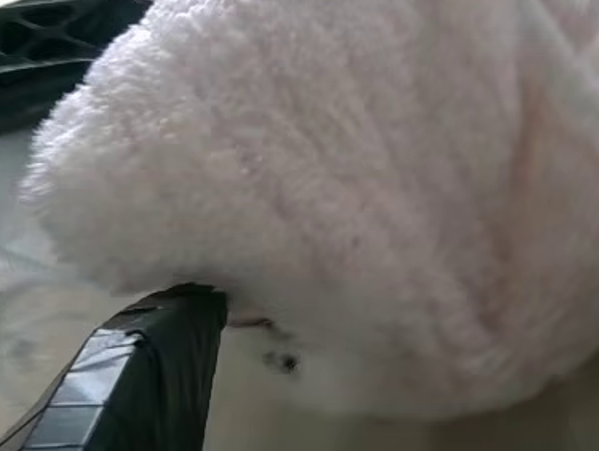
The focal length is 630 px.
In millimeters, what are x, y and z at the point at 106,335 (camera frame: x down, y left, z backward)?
(13, 22, -76)

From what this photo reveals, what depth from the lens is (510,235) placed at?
0.093 m

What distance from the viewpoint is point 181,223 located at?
0.083m

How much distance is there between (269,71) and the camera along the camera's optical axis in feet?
0.273

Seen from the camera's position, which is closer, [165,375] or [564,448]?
[165,375]

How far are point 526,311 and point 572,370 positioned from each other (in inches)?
0.69

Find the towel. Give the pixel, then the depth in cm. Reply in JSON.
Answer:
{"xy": [382, 181], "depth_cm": 8.5}

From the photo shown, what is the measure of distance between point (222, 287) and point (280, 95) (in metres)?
0.027

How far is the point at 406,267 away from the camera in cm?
8.6

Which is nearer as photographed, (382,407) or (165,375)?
(165,375)

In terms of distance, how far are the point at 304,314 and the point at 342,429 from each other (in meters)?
0.047

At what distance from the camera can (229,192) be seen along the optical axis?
0.082m

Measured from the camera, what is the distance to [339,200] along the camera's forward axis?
83 mm

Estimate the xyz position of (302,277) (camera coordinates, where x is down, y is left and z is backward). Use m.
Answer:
(0.007, 0.000, -0.084)

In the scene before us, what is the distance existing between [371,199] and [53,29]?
0.281 feet

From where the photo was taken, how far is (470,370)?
0.303ft

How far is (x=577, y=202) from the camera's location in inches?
3.54
